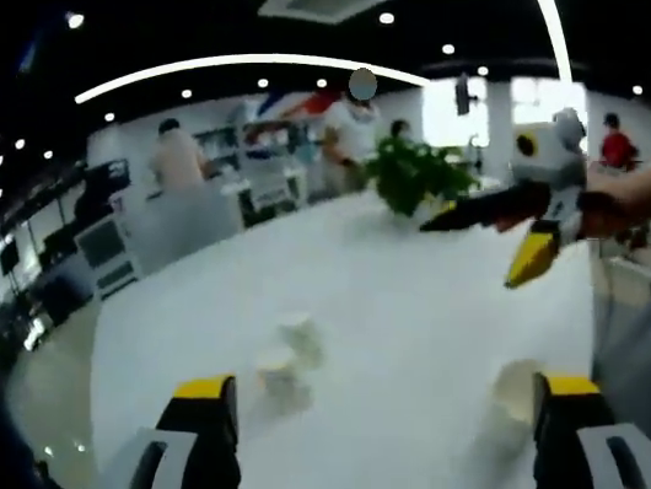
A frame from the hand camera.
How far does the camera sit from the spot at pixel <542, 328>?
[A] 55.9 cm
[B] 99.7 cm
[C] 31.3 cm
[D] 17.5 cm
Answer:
[C]
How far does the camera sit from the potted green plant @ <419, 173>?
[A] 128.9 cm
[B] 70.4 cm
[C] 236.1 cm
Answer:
[B]
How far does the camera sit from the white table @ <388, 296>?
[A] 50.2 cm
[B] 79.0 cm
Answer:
[A]
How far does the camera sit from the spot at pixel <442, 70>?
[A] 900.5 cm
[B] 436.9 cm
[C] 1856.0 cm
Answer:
[B]
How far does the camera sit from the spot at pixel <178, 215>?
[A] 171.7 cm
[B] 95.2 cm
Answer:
[B]
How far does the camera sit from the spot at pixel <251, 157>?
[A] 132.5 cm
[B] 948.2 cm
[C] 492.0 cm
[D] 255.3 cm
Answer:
[C]
